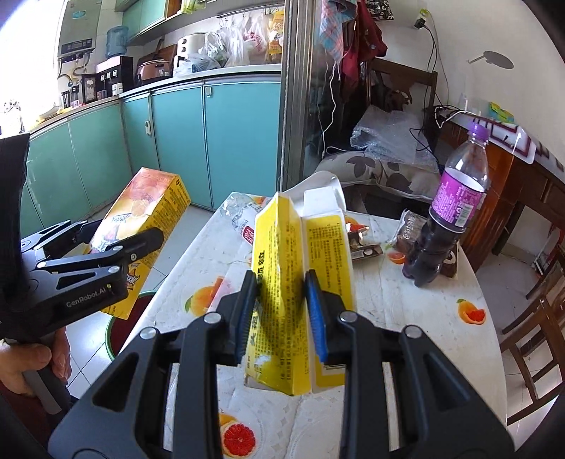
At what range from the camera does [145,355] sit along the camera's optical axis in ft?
0.17

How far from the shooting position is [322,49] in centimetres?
48.6

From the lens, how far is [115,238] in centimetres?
13.6

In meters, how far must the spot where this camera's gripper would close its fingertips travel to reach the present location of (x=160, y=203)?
0.11

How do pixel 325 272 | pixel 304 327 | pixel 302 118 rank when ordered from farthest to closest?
1. pixel 302 118
2. pixel 325 272
3. pixel 304 327

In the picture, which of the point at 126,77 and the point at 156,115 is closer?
the point at 156,115

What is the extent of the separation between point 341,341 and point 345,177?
2.264 feet

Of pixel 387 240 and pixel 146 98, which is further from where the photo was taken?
pixel 146 98

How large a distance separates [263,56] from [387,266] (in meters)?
1.26

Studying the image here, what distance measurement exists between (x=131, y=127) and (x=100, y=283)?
150.5cm

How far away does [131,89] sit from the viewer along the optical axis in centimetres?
114.6

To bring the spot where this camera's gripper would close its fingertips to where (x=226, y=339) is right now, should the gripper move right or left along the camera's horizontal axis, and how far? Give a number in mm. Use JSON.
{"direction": "left", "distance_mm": 21}

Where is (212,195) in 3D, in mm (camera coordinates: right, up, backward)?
(-361, 135, -1102)

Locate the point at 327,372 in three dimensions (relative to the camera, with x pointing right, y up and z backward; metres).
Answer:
(0.024, -0.080, -0.093)

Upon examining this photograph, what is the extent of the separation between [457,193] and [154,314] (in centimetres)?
39.8

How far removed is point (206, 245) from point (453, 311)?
411mm

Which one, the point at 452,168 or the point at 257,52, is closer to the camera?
the point at 452,168

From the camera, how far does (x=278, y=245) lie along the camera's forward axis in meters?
0.12

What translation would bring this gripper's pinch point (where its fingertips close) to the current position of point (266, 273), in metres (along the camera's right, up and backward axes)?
(-0.010, 0.007, 0.010)

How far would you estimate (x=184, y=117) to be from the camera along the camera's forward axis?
90.4 centimetres

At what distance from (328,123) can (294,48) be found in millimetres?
389

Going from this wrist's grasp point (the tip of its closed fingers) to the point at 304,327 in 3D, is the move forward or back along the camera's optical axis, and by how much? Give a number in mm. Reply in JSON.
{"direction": "back", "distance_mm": 25}

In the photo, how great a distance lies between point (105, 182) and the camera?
1.15m

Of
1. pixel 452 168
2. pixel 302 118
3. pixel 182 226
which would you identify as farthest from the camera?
pixel 182 226

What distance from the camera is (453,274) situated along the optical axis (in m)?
0.28

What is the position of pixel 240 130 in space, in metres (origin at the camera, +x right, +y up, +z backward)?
(-0.170, 0.374, -0.834)

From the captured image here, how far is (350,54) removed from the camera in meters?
0.63
